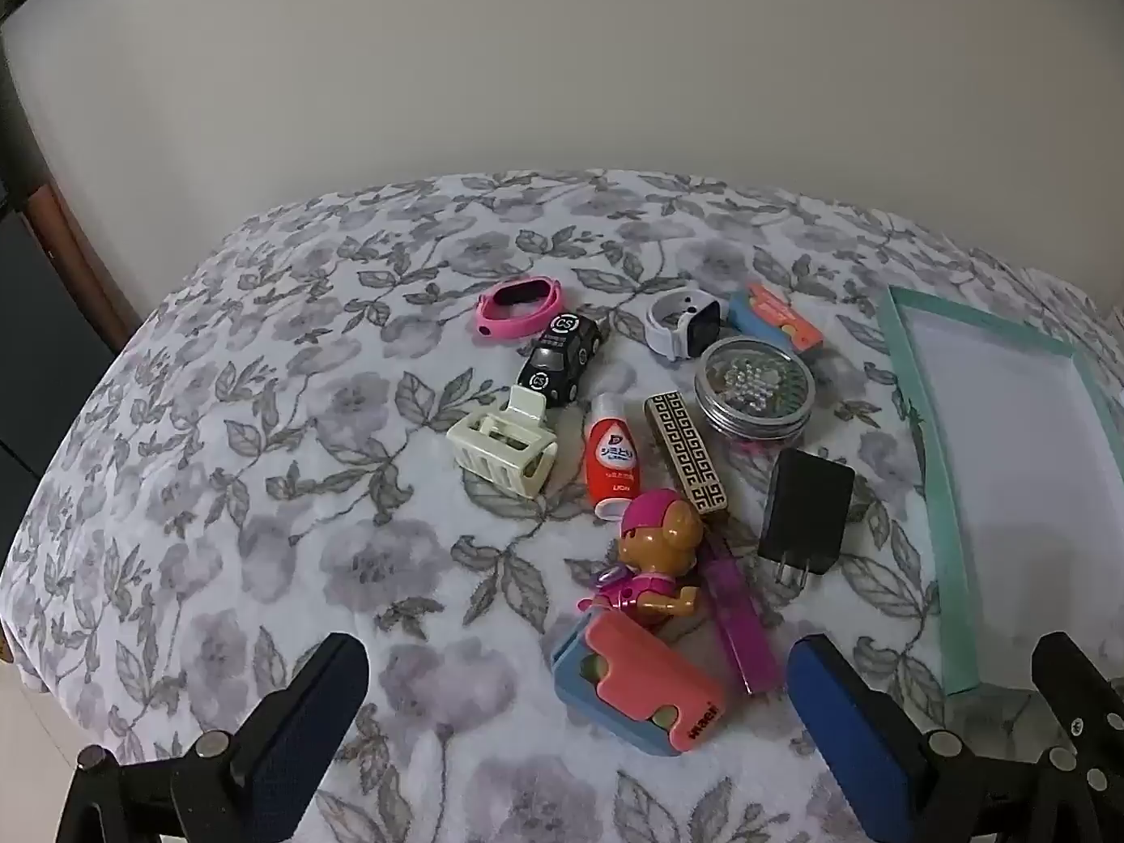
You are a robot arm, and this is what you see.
distance from camera to the floral blanket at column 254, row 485 - 12 inches
the red bottle measured width - 1 inch
3D distance between the round tin at column 754, row 390 and the black toy car at column 565, row 346 - 4 inches
the red bottle distance to camera - 10 inches
